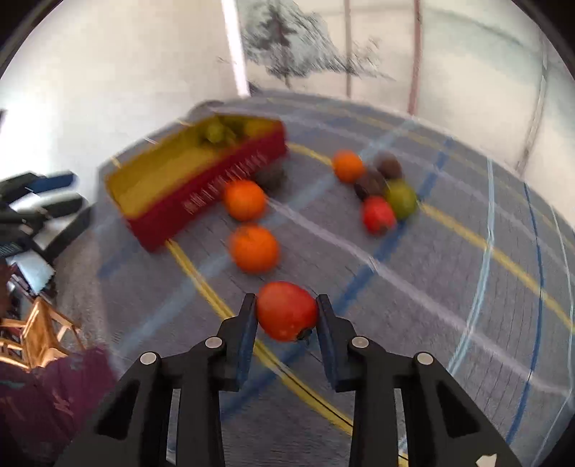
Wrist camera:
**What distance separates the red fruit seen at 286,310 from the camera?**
10 cm

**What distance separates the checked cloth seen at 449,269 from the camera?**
16 cm

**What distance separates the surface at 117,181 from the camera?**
27 cm

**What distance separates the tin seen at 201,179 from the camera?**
21 cm

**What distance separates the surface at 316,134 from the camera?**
35 cm

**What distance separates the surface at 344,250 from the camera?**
19 cm

